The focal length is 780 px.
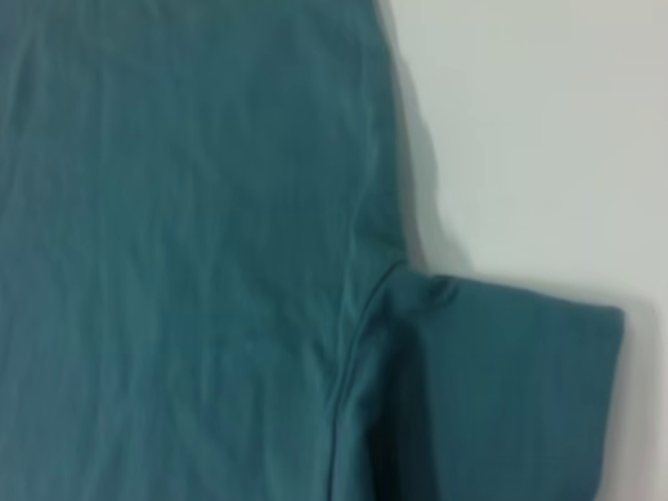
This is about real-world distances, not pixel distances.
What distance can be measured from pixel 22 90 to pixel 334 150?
0.815ft

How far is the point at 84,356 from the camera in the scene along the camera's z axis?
0.352 metres

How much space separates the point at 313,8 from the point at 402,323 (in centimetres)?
16.2

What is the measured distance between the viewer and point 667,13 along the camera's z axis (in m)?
0.260

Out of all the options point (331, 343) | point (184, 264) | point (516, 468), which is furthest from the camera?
point (184, 264)

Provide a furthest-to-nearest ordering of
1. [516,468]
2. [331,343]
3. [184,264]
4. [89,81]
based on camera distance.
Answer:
[89,81], [184,264], [331,343], [516,468]

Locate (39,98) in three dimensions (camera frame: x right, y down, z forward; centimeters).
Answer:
(-17.1, -8.8, 45.5)

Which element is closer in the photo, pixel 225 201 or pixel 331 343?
pixel 331 343

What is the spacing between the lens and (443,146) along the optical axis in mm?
290

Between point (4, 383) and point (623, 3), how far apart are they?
31.6 centimetres

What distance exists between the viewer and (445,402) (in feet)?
0.817

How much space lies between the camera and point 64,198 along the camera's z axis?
40.5 centimetres

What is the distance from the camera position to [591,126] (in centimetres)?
26.1

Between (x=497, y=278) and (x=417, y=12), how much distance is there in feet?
0.408

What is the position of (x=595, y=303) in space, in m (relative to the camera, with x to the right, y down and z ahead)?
(0.080, 0.016, 0.241)

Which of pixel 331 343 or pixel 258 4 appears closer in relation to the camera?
pixel 331 343

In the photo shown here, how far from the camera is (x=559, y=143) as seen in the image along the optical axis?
10.43 inches

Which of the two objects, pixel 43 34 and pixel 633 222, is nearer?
pixel 633 222

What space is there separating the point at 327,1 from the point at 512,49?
9.8 centimetres

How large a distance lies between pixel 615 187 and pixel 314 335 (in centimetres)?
11.5

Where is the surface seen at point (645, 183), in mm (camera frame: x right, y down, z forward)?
(96, -21, 244)

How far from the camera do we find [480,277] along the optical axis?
0.263m

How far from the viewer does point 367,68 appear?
32.0 centimetres
